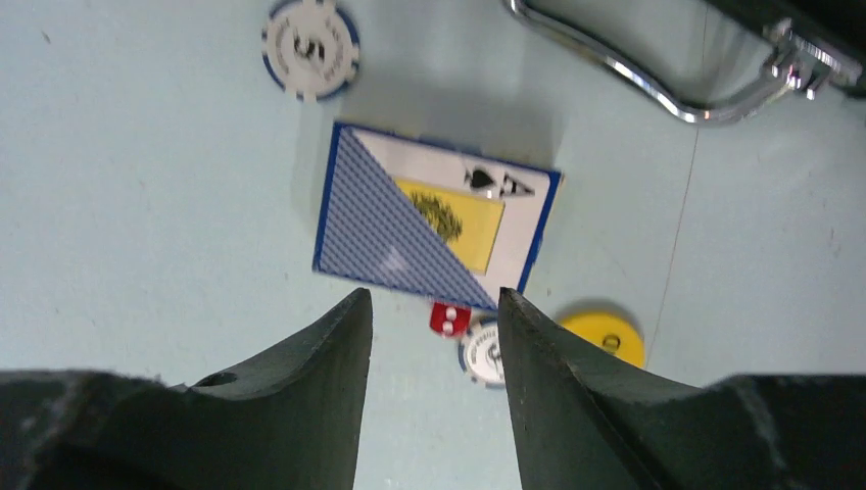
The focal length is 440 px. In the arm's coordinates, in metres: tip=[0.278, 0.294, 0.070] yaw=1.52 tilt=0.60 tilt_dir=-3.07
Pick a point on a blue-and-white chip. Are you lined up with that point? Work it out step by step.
Blue-and-white chip: pixel (310, 50)
Where the gripper would land, going straight down: (442, 263)
Offset right in the picture ≈ -0.055 m
Offset up in the picture ≈ 0.084 m
Picture right, in the arm's axes = (cos(yaw), sin(yaw)) = (cos(1.52), sin(1.52)) = (0.051, 0.999)
Picture up, in the arm's axes = (-sin(yaw), cos(yaw)) = (-0.999, 0.051)
Move = offset right · picture right + offset up · picture up = -0.055 · (0.051, 0.999) + 0.084 · (-0.999, 0.051) = (-0.087, -0.051) m
New position = tip + move = (0.278, 0.294) + (-0.087, -0.051) = (0.191, 0.243) m
Length of the move = √((-0.087)² + (-0.051)²) = 0.101 m
Lined up (within 0.02 m)? 0.101 ≥ 0.02, so no
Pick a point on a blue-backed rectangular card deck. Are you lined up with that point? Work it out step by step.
Blue-backed rectangular card deck: pixel (434, 213)
Where the gripper would land, going straight down: (442, 263)
Offset right in the picture ≈ -0.004 m
Offset up in the picture ≈ 0.021 m
Picture right, in the arm's axes = (cos(yaw), sin(yaw)) = (cos(1.52), sin(1.52)) = (0.051, 0.999)
Picture up, in the arm's axes = (-sin(yaw), cos(yaw)) = (-0.999, 0.051)
Move = offset right · picture right + offset up · picture up = -0.004 · (0.051, 0.999) + 0.021 · (-0.999, 0.051) = (-0.021, -0.003) m
New position = tip + move = (0.278, 0.294) + (-0.021, -0.003) = (0.257, 0.291) m
Length of the move = √((-0.021)² + (-0.003)²) = 0.021 m
Lined up (within 0.02 m)? 0.021 ≥ 0.02, so no
